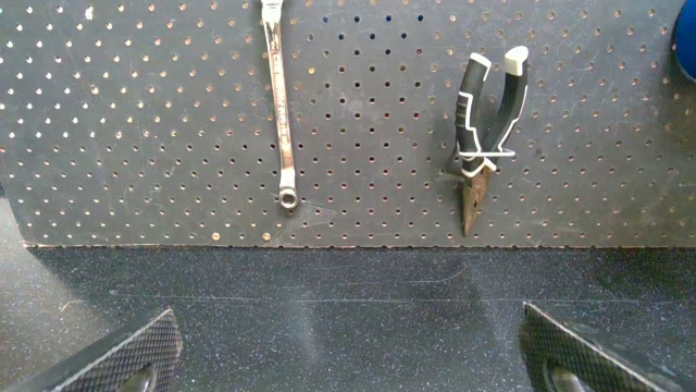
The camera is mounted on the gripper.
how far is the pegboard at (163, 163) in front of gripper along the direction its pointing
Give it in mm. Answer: 234 mm
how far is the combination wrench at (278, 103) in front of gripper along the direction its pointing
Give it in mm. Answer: 236 mm
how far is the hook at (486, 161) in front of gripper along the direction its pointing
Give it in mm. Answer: 213 mm
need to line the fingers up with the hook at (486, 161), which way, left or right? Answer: right
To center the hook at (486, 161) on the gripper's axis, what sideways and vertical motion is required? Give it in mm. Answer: right by 108 mm; down by 31 mm
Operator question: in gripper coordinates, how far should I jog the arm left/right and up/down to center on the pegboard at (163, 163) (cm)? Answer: left by 18.6 cm; down by 4.8 cm
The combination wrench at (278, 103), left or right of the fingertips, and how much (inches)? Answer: left by 2.7 in
